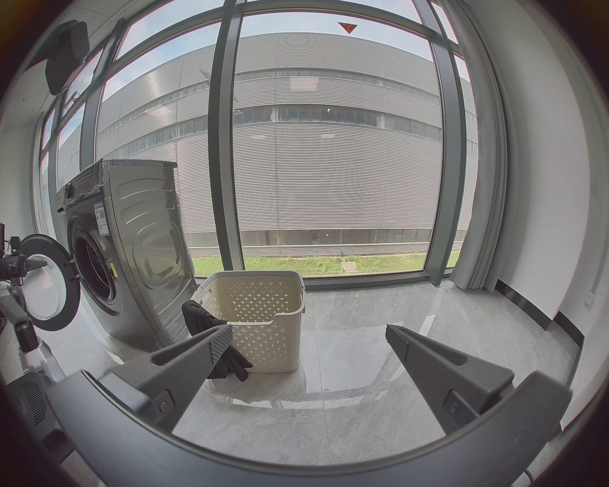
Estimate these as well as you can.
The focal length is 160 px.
- Could you check which is nearer to the camera, point <164, 289> or point <281, 142>?
Options: point <281, 142> | point <164, 289>
- point <164, 289>
- Less than 100 centimeters from the camera: is that where point <180, 251> is?
Options: No | Yes
- Yes
- how far between point <281, 142> and point <263, 328>
Options: 173.5 centimeters | 89.2 centimeters | 45.9 centimeters | 337.3 centimeters
- 89.2 centimeters
